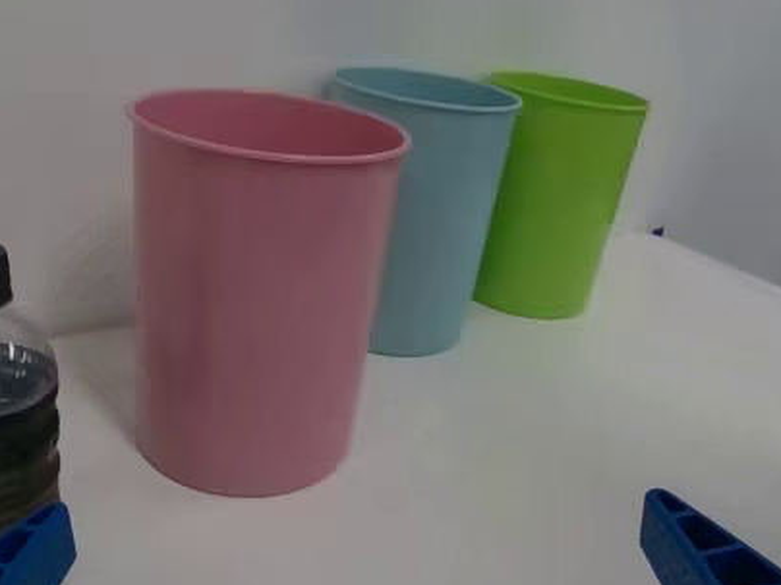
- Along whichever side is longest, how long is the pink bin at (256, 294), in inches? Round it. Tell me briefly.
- The span of the pink bin at (256, 294) along its longest direction is 11 in.
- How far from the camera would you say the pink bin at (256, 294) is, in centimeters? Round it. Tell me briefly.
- In this image, the depth of the pink bin at (256, 294) is roughly 42 cm.
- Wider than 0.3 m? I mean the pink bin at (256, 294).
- No
